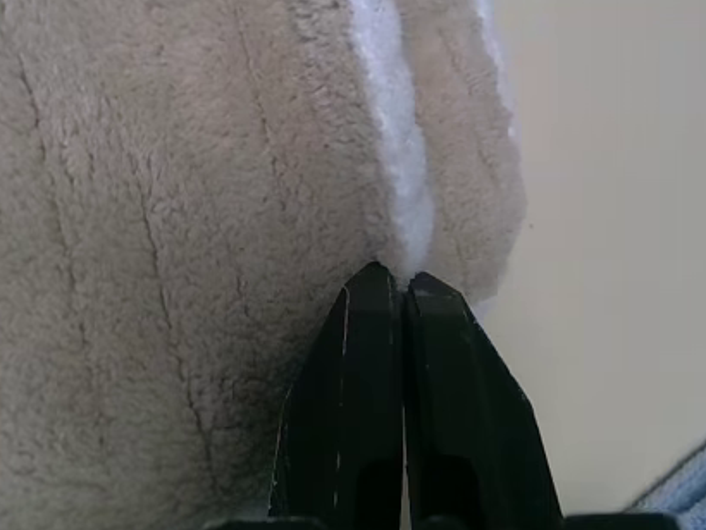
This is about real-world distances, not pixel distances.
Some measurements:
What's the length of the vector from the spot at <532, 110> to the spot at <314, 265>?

About 6.9 centimeters

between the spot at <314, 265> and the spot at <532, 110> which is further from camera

The spot at <532, 110>

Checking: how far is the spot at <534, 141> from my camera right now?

About 15.7 centimeters

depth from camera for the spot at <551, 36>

About 15.9 centimeters

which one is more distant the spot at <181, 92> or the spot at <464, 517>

The spot at <181, 92>

